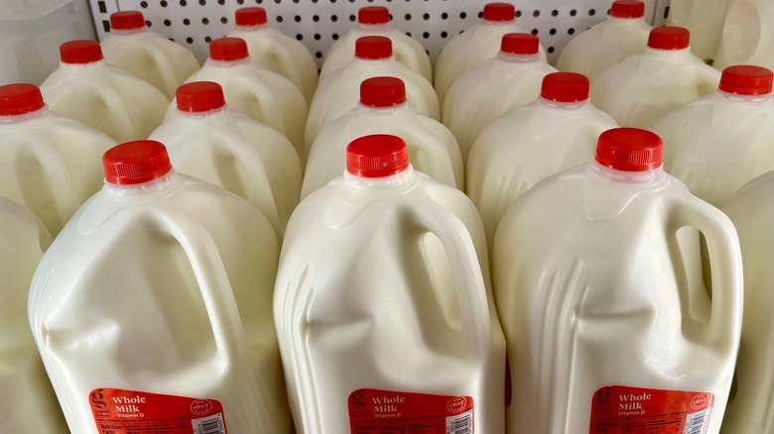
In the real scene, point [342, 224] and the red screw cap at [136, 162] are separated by 0.13 m, point to point.
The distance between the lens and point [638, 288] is 0.55 m.
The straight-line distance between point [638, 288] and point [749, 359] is 0.12 m.
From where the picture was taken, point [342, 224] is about 0.56 m away.
